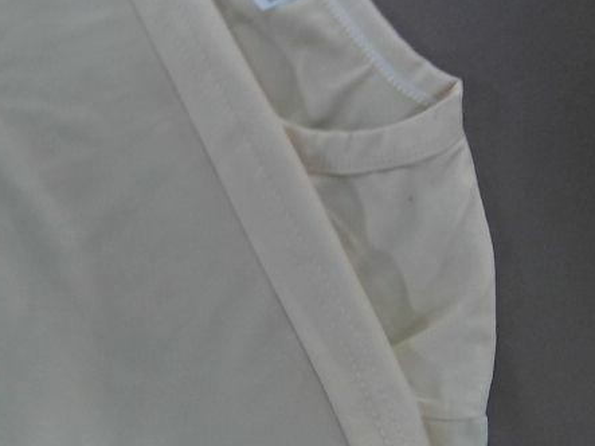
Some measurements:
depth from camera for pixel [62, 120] around 26.9cm
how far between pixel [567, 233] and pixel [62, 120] around 21.7cm
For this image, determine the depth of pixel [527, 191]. around 25.0cm
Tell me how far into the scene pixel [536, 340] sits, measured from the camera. around 24.9cm
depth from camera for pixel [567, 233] around 24.8cm
